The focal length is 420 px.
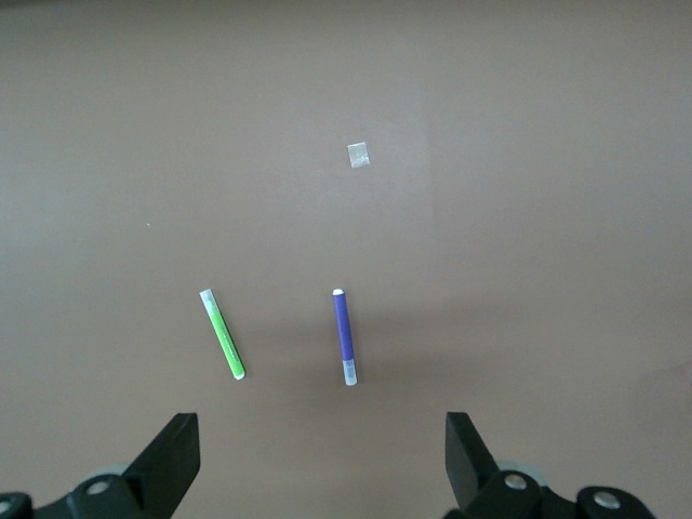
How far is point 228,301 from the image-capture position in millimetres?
575

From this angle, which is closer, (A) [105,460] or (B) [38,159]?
(B) [38,159]

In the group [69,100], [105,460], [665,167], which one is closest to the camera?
[665,167]

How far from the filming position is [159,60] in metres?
0.550

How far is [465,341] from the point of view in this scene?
56.2 cm

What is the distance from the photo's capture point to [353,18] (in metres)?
0.531

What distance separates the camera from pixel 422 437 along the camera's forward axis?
0.578 m

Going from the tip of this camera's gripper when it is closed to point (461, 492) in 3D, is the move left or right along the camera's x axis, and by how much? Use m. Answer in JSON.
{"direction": "right", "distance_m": 0.045}

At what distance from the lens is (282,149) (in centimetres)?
55.1

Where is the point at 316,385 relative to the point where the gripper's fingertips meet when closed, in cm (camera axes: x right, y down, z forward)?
(-3.5, 10.6, 41.6)

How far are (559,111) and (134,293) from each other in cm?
61.5

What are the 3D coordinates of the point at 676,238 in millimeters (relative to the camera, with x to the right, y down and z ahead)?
(420, -33, 533)

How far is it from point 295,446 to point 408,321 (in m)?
0.239

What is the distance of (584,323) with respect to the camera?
55.0cm

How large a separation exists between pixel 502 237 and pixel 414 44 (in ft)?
0.888

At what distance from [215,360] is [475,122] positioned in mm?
472

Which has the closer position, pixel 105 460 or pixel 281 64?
pixel 281 64

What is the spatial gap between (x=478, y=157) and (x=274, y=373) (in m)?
0.399

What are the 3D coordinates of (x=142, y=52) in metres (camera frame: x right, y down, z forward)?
(-0.274, -0.281, 0.550)

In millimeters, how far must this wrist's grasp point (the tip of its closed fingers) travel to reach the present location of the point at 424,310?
412

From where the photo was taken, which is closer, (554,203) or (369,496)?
(554,203)

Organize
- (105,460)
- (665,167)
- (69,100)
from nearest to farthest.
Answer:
(665,167) < (69,100) < (105,460)

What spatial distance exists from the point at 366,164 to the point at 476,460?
1.536 ft

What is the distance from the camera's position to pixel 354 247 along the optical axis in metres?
0.558

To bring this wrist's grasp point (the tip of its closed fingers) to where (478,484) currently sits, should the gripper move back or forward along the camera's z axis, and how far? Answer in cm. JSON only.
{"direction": "back", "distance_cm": 5.1}

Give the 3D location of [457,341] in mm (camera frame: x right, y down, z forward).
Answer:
(146, 103, 562)

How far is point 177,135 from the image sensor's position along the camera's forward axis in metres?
0.558
